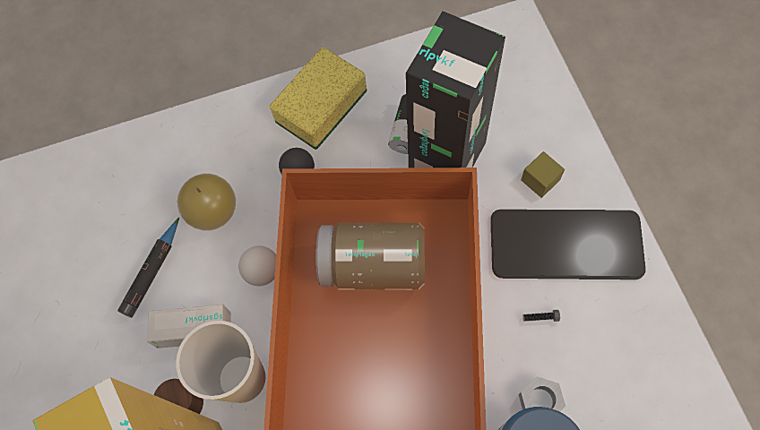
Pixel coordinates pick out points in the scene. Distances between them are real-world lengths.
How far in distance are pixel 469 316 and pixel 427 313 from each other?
44 mm

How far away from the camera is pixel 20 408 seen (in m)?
0.76

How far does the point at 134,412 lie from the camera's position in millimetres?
490

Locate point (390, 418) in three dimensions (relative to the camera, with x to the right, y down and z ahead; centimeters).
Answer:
(1.0, 20.3, 73.2)

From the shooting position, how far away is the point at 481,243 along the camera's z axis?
798 millimetres

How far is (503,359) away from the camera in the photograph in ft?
2.46

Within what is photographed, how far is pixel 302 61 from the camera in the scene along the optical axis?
5.315 ft

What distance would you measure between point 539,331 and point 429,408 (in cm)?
13.9

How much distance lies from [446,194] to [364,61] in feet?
0.68

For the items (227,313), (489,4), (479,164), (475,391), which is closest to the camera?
(475,391)

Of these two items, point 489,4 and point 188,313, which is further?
point 489,4

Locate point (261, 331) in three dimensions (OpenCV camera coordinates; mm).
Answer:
(-125, 123, 774)

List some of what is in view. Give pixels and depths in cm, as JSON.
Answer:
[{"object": "box", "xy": [180, 322], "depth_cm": 74.7}, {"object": "bolt", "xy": [542, 316], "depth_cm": 75.6}]

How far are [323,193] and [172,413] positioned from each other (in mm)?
304

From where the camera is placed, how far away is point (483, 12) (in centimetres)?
90.8

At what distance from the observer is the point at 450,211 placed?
0.81 meters

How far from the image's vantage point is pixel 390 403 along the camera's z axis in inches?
29.03

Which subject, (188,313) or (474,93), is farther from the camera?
(188,313)
